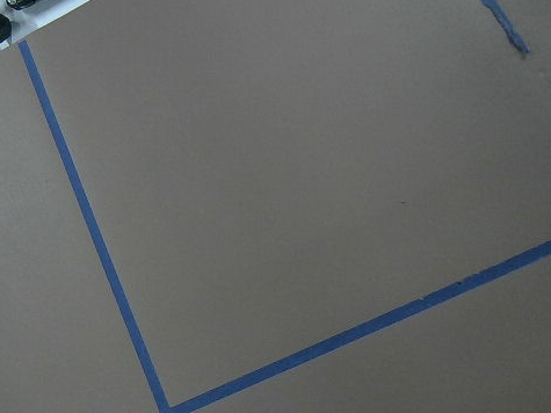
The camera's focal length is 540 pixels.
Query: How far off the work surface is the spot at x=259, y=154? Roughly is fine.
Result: It's 0.00 m up.
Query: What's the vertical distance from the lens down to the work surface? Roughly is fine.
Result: It's 0.47 m up.
